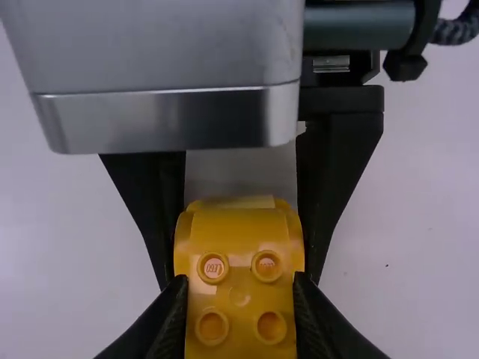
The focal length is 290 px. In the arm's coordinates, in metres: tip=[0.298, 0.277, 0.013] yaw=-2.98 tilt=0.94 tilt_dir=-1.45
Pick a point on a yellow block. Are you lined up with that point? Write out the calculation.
Yellow block: at (240, 250)
Where the gripper would land if lowered straight down: (242, 290)
Error right in the image ≈ 0.000 m
Error up in the image ≈ 0.011 m
Image right, in the arm's axes = (cos(yaw), sin(yaw)) = (cos(-2.98), sin(-2.98)) = (-0.987, -0.161)
Image up, in the arm's axes = (-sin(yaw), cos(yaw)) = (0.161, -0.987)
Move = error right · image right + error up · image up = 0.000 · (-0.987, -0.161) + 0.011 · (0.161, -0.987) = (0.002, -0.011) m
Target = tip + move = (0.298, 0.277) + (0.002, -0.011) = (0.300, 0.266) m
Length of the move = √(0.002² + (-0.011)²) = 0.011 m
Lined up (within 0.02 m)? 0.011 < 0.02, so yes
